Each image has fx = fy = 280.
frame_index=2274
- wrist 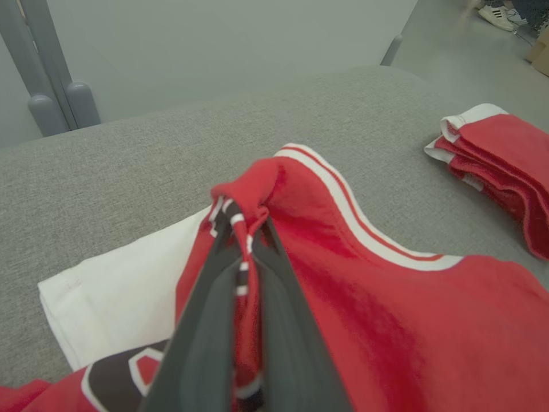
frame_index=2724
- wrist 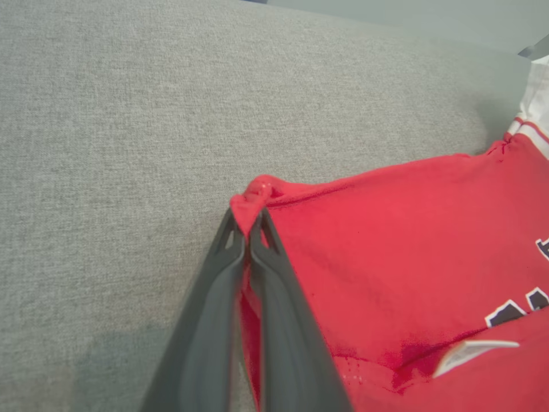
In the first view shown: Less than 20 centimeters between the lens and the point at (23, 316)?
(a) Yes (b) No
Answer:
a
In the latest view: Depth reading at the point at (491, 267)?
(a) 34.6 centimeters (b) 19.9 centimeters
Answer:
b
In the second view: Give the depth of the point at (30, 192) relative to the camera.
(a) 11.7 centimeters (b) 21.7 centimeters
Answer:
a
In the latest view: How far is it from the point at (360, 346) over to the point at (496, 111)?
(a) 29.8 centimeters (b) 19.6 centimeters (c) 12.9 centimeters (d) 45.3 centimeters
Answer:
a
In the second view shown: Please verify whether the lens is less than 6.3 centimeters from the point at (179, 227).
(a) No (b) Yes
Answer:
a
